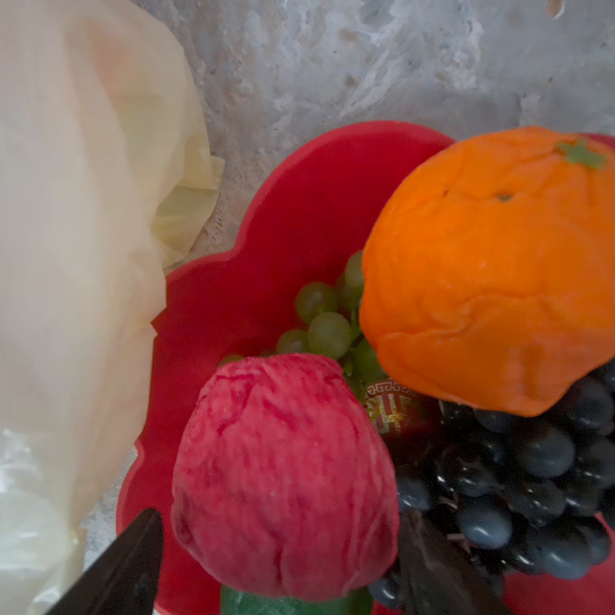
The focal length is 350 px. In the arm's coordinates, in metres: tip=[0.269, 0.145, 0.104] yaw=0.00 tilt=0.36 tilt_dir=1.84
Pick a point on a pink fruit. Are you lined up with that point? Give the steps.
Pink fruit: at (286, 479)
Going straight down, the gripper lands at: (277, 519)
Error right in the image ≈ 0.002 m
Error up in the image ≈ 0.015 m
Image right, in the arm's axes = (cos(yaw), sin(yaw)) = (cos(0.00), sin(0.00)) = (1.000, 0.000)
Image up, in the arm's axes = (-sin(yaw), cos(yaw)) = (0.000, 1.000)
Move = error right × image right + error up × image up = 0.002 × (1.000, 0.000) + 0.015 × (0.000, 1.000) = (0.002, 0.015) m
Goal = tip + move = (0.269, 0.145) + (0.002, 0.015) = (0.271, 0.160) m
Distance to move = √(0.002² + 0.015²) = 0.015 m
Lined up (within 0.02 m)? 0.015 < 0.02, so yes
